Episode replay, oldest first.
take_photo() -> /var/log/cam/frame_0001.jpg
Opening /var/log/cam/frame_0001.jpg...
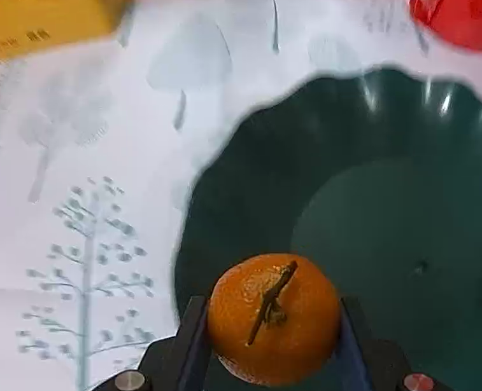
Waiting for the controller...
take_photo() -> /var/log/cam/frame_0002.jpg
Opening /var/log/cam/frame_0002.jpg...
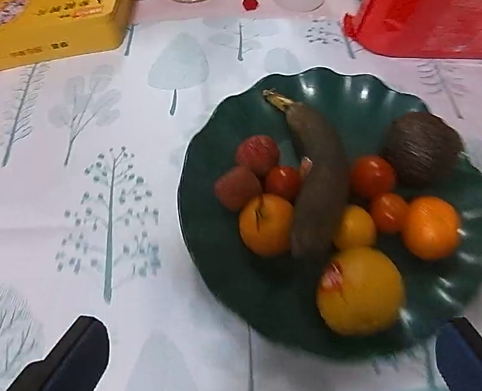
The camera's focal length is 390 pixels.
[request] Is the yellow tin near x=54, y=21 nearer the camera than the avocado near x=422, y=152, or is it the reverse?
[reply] The avocado.
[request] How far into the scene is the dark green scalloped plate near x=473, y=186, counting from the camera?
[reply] 28.2 cm.
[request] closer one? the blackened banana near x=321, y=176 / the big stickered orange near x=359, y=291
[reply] The big stickered orange.
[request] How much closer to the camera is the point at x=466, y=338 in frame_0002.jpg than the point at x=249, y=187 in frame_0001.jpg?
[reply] 11.4 cm.
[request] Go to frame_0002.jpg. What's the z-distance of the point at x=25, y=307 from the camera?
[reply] 25.7 cm.
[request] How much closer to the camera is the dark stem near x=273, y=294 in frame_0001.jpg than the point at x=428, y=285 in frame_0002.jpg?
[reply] 15.6 cm.
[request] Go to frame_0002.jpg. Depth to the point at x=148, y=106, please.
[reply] 34.5 cm.
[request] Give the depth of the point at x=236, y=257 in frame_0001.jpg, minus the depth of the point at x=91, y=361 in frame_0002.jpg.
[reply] 8.8 cm.
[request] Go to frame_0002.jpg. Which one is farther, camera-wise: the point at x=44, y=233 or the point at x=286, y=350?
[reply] The point at x=44, y=233.
